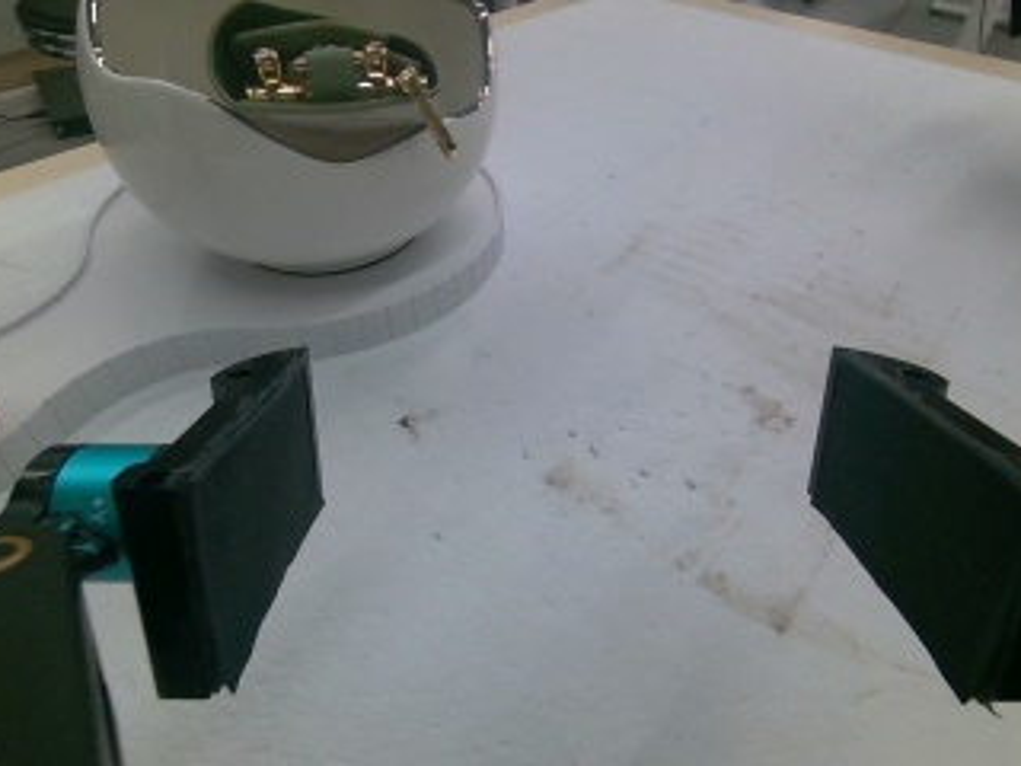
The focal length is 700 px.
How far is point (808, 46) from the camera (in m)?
0.53
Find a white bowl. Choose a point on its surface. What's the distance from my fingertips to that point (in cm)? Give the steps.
Where the fingertips would meet: at (563, 429), depth ≈ 11.4 cm
White bowl: at (298, 199), depth ≈ 20.5 cm
Forward = object depth - fingertip depth = 20.5 - 11.4 = 9.1 cm
Right of the fingertips ≈ -7.1 cm
Down from the fingertips ≈ -6.2 cm
Distance = sqrt(forward^2 + right^2 + down^2) = sqrt(9.1^2 + (-7.1)^2 + (-6.2)^2) = 13.1 cm
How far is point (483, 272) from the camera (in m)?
0.28
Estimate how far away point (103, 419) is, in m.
0.22
